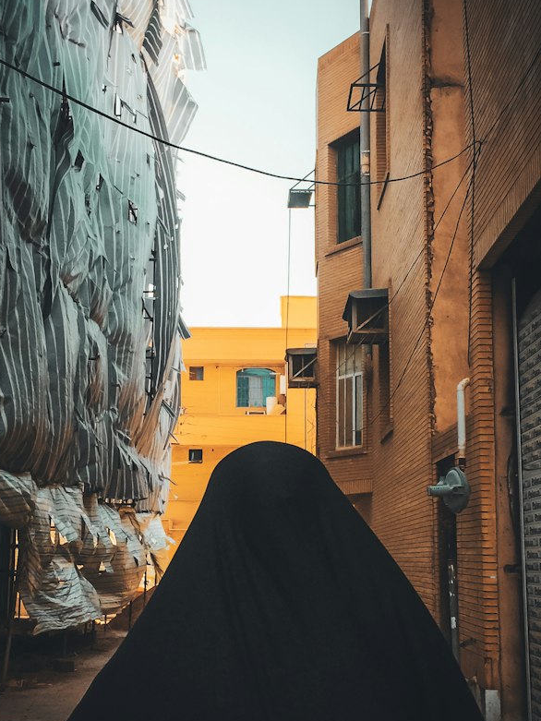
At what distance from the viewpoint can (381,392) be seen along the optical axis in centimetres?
1558

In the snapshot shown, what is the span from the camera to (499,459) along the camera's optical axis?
7.70 metres

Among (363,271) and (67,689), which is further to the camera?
(363,271)

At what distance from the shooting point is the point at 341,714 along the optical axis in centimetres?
197

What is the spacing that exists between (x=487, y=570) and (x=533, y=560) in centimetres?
49

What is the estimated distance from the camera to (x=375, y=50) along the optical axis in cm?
1757

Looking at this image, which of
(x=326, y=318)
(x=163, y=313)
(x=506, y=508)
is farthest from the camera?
(x=326, y=318)

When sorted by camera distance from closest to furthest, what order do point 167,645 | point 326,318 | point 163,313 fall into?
1. point 167,645
2. point 163,313
3. point 326,318

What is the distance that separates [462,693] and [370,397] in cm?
1528

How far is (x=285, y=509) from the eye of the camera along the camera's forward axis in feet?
7.88

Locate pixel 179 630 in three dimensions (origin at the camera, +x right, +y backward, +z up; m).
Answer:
(-0.21, -2.13, -0.62)

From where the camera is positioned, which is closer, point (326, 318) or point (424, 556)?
point (424, 556)

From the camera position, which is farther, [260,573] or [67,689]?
[67,689]

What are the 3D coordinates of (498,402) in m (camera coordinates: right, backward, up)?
(1.88, -7.76, -0.35)

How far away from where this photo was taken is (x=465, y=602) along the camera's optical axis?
27.1ft

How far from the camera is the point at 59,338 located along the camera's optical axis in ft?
29.7

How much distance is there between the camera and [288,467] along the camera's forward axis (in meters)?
2.53

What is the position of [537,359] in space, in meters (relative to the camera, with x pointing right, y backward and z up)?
(2.02, -7.09, 0.00)

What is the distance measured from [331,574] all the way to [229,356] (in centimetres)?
3200

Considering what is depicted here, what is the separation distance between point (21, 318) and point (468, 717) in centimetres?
661

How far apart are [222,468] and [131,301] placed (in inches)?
413

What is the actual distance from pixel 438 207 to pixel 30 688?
24.2ft

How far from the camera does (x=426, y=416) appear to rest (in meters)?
10.3
